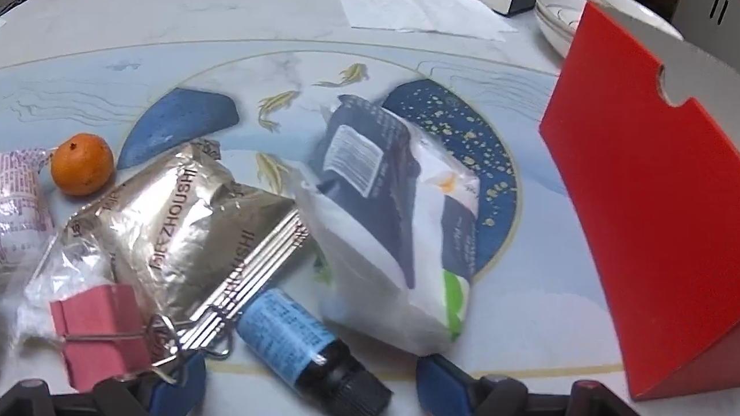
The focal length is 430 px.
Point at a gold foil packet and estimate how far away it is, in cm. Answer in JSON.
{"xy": [178, 224], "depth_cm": 17.1}
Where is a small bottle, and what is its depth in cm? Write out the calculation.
Position in the image: (286, 338)
Edges: (248, 306), (378, 415)
Size in the image = sqrt((378 - 248)^2 + (415 - 306)^2) = 170 px
Physical size: about 6.1 cm
Depth = focal length * physical size / size in the image = 430 * 6.1 / 170 = 15.4 cm
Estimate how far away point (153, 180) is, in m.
0.180
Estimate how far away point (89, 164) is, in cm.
20.7
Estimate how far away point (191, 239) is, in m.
0.171
